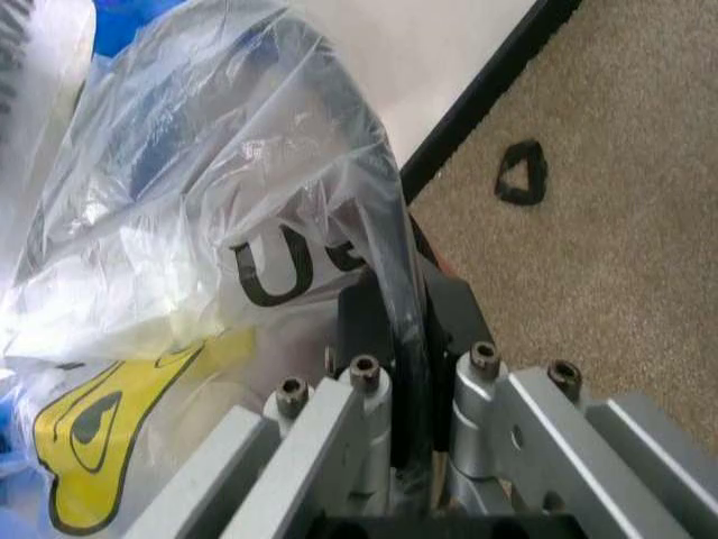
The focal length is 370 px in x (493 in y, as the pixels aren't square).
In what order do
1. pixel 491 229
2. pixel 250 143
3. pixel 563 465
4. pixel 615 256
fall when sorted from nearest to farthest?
pixel 563 465 → pixel 250 143 → pixel 615 256 → pixel 491 229

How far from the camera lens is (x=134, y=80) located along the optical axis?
0.14 metres

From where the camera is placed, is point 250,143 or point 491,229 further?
point 491,229

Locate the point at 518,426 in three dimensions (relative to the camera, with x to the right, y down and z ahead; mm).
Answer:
(34, 24, 75)

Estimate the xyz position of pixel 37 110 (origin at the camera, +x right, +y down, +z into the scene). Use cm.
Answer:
(-25.2, -9.7, 28.7)

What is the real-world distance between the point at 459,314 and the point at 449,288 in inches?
0.39

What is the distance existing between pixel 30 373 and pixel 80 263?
36 millimetres

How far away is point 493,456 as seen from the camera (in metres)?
0.09

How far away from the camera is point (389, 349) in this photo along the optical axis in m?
0.09

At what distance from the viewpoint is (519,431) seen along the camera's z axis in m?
0.08

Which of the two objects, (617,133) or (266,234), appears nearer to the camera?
(266,234)

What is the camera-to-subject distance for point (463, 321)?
0.327 feet

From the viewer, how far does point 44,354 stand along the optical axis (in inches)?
5.44

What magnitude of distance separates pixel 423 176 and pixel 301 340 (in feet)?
1.38

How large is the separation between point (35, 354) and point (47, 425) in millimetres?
39

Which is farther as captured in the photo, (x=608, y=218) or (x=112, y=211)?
(x=608, y=218)

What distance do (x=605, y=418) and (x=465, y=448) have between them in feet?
0.10

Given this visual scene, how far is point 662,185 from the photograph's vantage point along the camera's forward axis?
0.35 meters

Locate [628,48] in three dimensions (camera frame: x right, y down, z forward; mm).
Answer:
(289, -178, 382)

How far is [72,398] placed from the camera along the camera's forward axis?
0.394 feet

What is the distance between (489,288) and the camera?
44.5 cm

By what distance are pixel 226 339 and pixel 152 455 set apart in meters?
0.03

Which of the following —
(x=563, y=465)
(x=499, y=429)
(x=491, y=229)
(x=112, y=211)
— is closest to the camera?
(x=563, y=465)
